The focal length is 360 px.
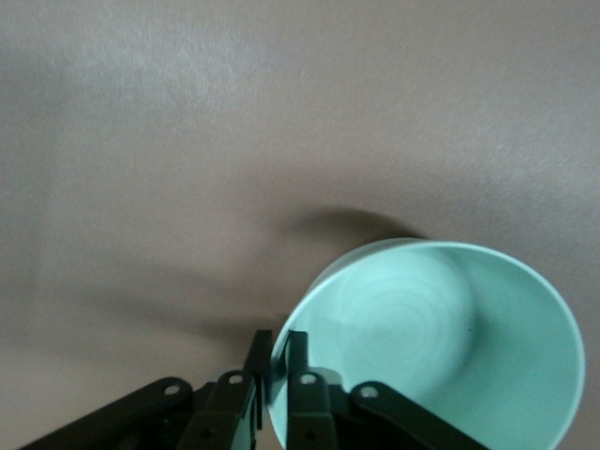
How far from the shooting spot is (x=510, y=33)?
0.149 m

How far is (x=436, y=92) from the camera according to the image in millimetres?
154

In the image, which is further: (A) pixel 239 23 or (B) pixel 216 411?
(A) pixel 239 23

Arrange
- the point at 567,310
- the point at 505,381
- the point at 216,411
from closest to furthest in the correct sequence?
the point at 216,411, the point at 567,310, the point at 505,381

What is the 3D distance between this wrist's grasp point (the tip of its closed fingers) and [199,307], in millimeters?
49

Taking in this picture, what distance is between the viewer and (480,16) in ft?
0.483

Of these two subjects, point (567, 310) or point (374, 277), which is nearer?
point (567, 310)

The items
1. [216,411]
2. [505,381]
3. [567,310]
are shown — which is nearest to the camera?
[216,411]

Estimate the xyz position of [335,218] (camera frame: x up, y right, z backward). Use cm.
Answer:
(0.5, 1.5, -16.8)

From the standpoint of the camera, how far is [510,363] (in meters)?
0.159

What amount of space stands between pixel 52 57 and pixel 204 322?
0.135m

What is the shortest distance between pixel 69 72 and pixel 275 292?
0.132 metres

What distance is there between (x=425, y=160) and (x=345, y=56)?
0.185ft

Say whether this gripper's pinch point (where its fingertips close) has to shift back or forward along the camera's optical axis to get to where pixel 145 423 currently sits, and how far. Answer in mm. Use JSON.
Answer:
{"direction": "back", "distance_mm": 66}

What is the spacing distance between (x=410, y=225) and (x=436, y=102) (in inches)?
2.16

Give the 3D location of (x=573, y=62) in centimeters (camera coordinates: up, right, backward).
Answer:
(7.0, 11.3, -15.1)

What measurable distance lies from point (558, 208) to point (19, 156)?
24.6 cm

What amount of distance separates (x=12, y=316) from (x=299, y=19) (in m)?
0.197

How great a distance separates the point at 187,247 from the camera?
0.563 feet

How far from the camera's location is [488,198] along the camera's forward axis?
165mm

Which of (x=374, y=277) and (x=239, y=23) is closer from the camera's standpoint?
(x=239, y=23)

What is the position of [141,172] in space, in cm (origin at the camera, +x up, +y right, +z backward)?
(2.6, -7.3, -16.3)

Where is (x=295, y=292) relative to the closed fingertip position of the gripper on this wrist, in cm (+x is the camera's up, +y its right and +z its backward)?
(3.2, 0.7, -1.2)

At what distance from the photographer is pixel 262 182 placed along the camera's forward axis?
0.164 meters

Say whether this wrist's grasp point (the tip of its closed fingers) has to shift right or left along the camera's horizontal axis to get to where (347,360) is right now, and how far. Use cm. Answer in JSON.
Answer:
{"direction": "right", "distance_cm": 3.3}

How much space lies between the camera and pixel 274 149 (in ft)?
0.527

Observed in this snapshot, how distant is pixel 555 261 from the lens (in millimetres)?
172
